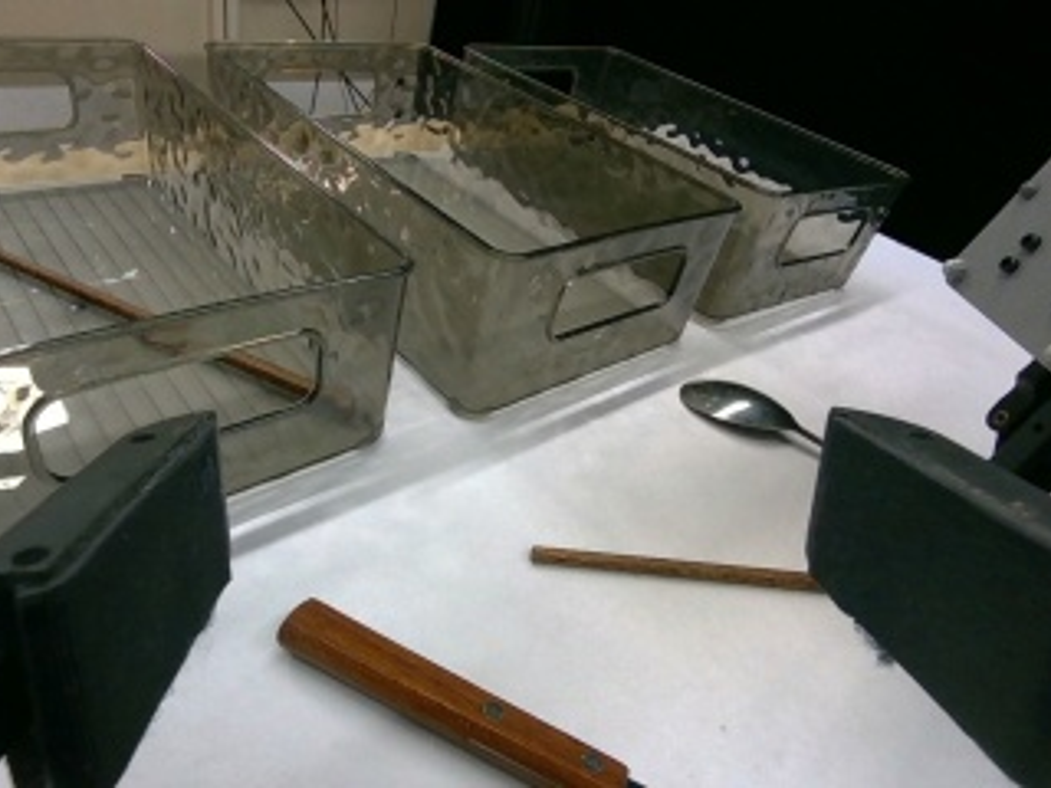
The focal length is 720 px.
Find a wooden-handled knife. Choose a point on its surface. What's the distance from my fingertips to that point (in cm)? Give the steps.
Where the fingertips would meet: at (523, 441), depth ≈ 11.4 cm
Wooden-handled knife: at (441, 697), depth ≈ 18.5 cm
Forward = object depth - fingertip depth = 18.5 - 11.4 = 7.1 cm
Right of the fingertips ≈ -1.5 cm
Down from the fingertips ≈ 7.1 cm
Total distance = √(forward² + right² + down²) = √(7.1² + (-1.5)² + 7.1²) = 10.2 cm
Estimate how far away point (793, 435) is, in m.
0.327
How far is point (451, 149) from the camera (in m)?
0.512
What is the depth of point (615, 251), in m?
0.283
